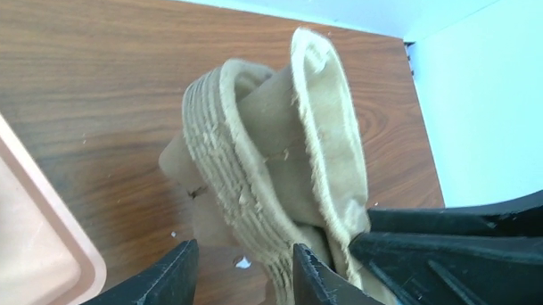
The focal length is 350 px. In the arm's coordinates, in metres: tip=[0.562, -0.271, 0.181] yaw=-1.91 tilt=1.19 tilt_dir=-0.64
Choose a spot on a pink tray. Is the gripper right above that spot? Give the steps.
Pink tray: at (38, 266)
Where the gripper would land: (128, 263)
Offset right in the picture ≈ -0.062 m
Offset up in the picture ≈ -0.005 m
Picture right, in the arm's axes = (cos(yaw), sin(yaw)) = (cos(-1.91), sin(-1.91)) = (-0.333, -0.943)
Picture up, in the arm's axes = (-sin(yaw), cos(yaw)) = (0.943, -0.333)
Move = offset right × picture right + offset up × picture up = -0.062 × (-0.333, -0.943) + (-0.005) × (0.943, -0.333) = (0.016, 0.060) m
New position = tip + move = (0.562, -0.271) + (0.016, 0.060) = (0.578, -0.211) m
Length of the move = √(0.016² + 0.060²) = 0.062 m
Lined up (within 0.02 m)? 0.062 ≥ 0.02, so no
